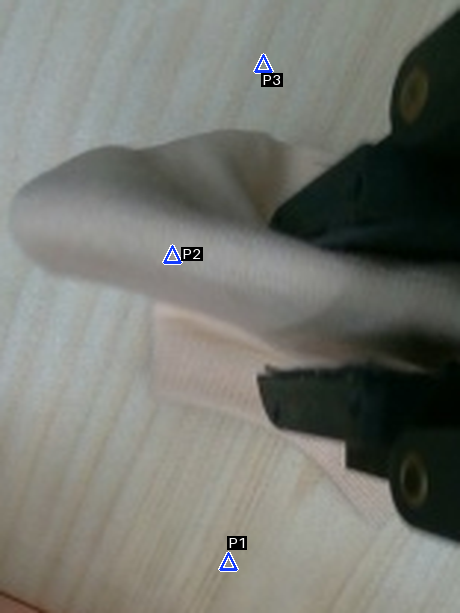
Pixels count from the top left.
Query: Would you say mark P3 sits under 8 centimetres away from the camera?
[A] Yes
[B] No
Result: B
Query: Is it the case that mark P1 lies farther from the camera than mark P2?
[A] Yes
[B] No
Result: A
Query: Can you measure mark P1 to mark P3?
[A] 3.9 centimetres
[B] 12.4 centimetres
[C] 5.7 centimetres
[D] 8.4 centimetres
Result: B
